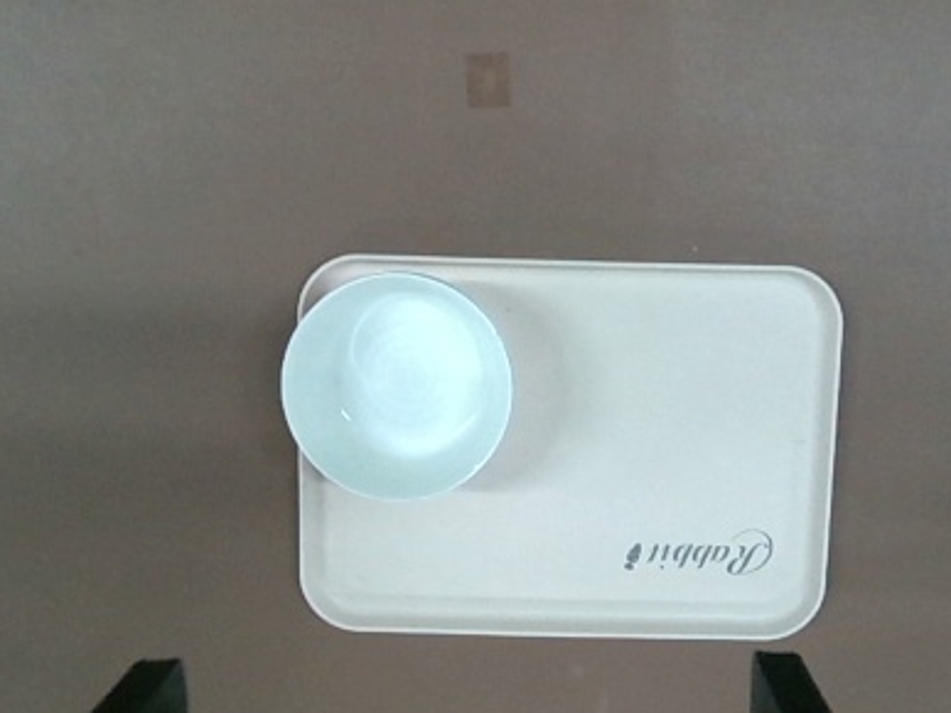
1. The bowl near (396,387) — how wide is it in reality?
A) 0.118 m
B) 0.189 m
A)
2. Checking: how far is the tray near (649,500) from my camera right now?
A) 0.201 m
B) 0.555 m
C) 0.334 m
B)
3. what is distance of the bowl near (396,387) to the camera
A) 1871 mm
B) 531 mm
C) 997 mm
B)
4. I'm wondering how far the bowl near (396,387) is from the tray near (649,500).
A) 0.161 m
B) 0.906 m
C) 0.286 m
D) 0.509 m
A)
